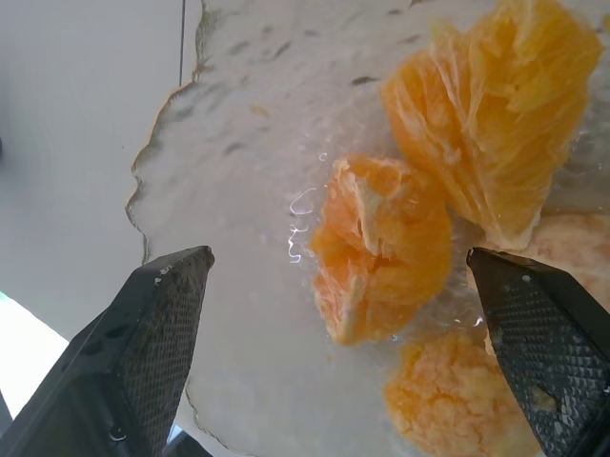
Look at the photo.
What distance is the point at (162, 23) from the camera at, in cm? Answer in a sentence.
Relative to the camera, the point at (162, 23) sits at a depth of 15.7cm.
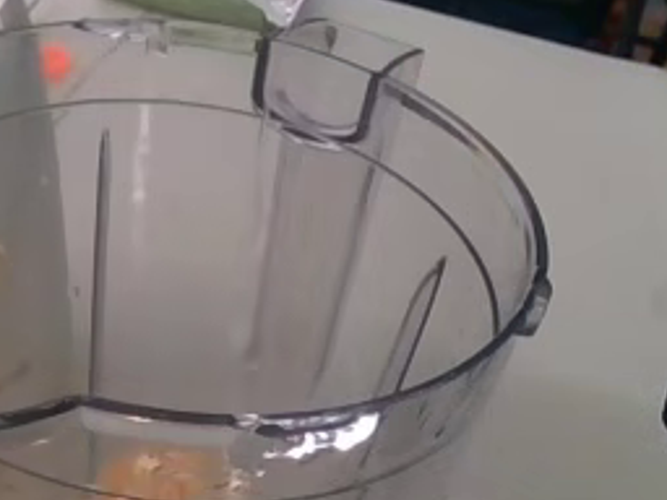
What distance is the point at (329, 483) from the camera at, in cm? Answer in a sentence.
Relative to the camera, the point at (329, 483) sits at a depth of 14.7cm.
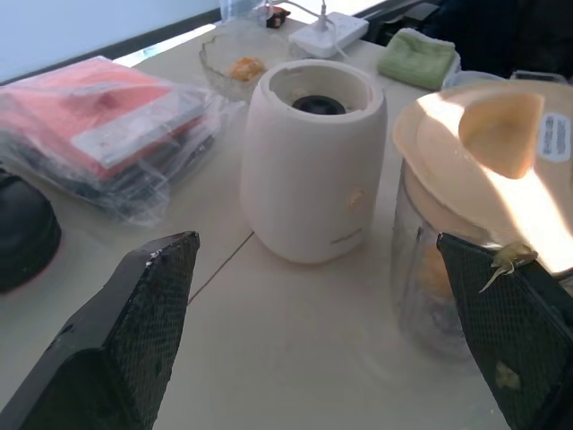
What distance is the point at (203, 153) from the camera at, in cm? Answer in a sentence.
Relative to the camera, the point at (203, 153) sits at a depth of 42.4cm.
